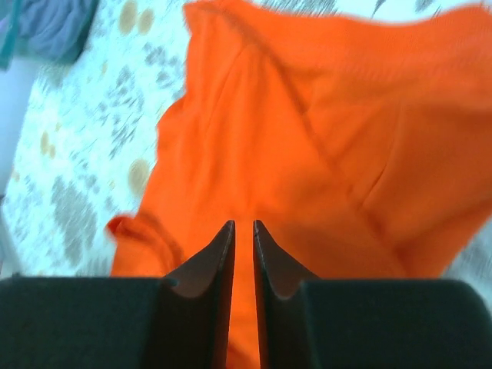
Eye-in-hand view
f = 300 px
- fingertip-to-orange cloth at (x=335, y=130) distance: 0.075 m
